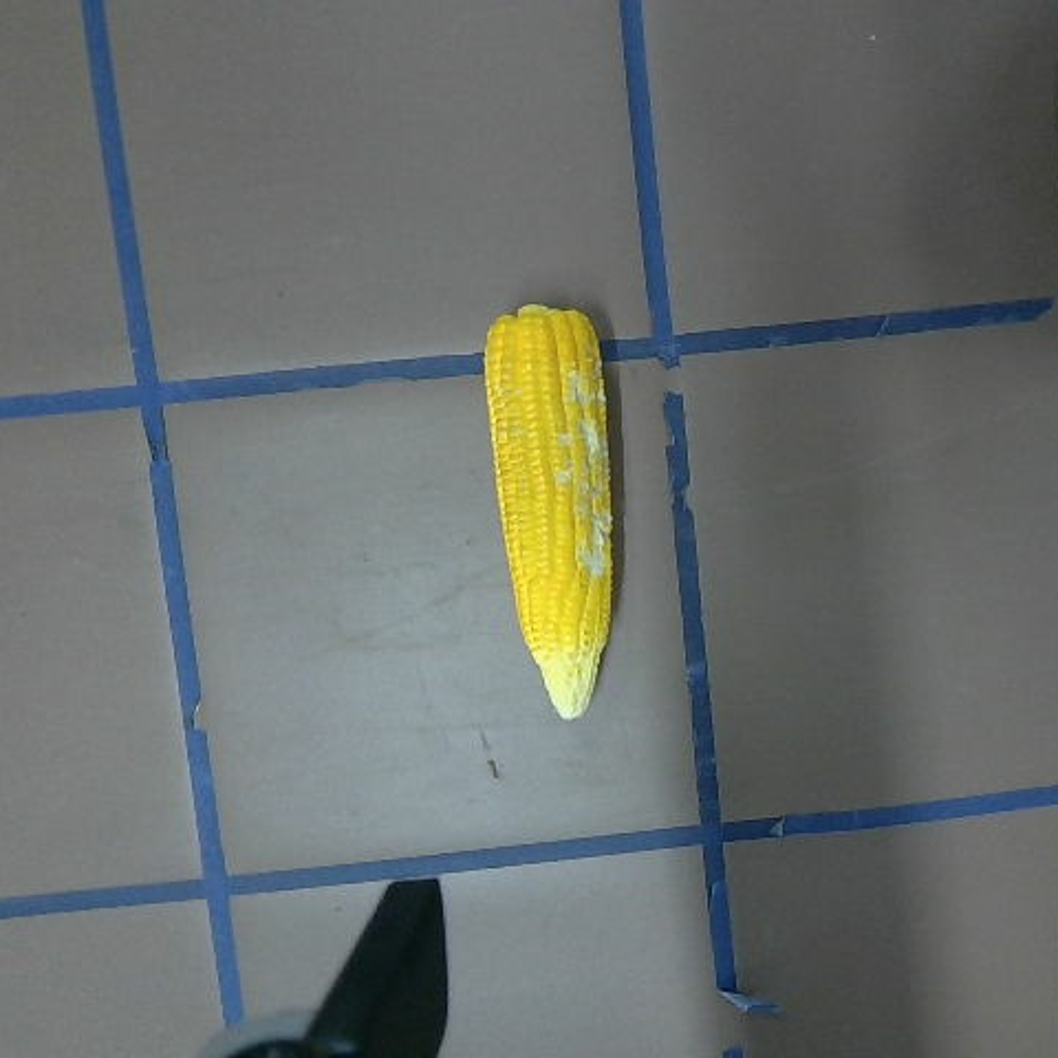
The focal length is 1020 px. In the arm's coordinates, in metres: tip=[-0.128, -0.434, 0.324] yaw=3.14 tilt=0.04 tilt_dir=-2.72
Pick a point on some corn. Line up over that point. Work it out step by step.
Corn: pixel (543, 351)
Spot straight below the gripper: (667, 589)
Error right in the image ≈ -0.054 m
Error up in the image ≈ 0.111 m
Image right, in the arm's axes = (cos(yaw), sin(yaw)) = (cos(3.14), sin(3.14)) = (-1.000, 0.002)
Image up, in the arm's axes = (-sin(yaw), cos(yaw)) = (-0.002, -1.000)
Move = error right * image right + error up * image up = -0.054 * (-1.000, 0.002) + 0.111 * (-0.002, -1.000) = (0.054, -0.111) m
New position = tip + move = (-0.128, -0.434) + (0.054, -0.111) = (-0.074, -0.545) m
Distance to move = sqrt(0.054^2 + (-0.111)^2) = 0.123 m
Lined up before the move (within 0.02 m)? 0.123 >= 0.02, so no
